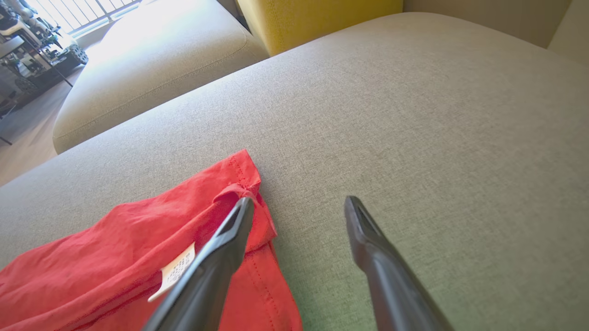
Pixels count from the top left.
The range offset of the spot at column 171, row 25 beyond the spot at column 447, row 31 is 424 millimeters.
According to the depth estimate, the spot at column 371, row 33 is 330 millimeters from the camera.
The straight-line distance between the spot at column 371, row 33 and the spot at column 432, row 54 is 112 millimeters.
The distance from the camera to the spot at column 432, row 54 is 252 millimeters.
